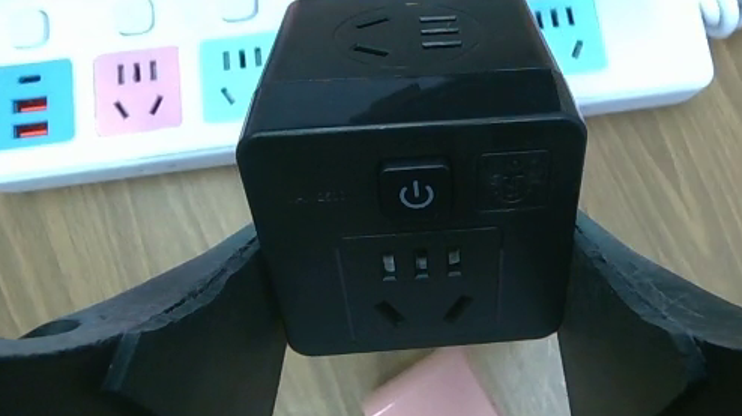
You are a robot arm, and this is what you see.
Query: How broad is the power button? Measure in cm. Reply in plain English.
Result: The power button: about 1.2 cm.
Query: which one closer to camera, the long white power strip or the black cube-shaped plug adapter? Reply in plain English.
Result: The black cube-shaped plug adapter is nearer.
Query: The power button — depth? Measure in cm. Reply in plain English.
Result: It's roughly 10.2 cm from the lens.
